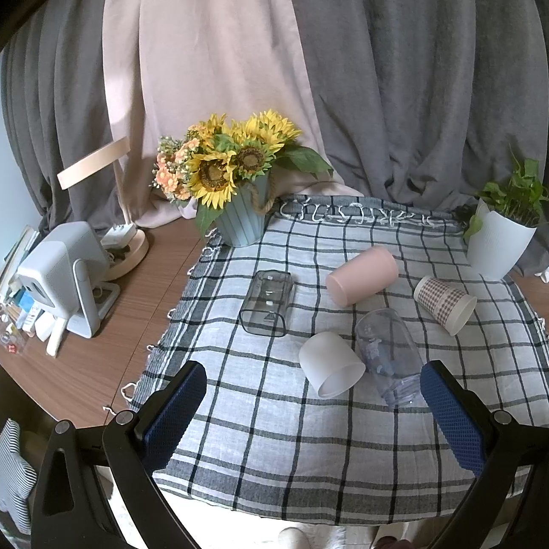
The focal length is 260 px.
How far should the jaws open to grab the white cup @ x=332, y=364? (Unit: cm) 6.4 centimeters
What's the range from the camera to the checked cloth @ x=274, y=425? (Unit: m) 0.292 meters
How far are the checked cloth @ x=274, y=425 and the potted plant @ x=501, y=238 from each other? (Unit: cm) 50.6 centimeters
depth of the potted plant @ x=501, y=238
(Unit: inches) 15.9 inches
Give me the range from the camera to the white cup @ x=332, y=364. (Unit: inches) 11.4 inches
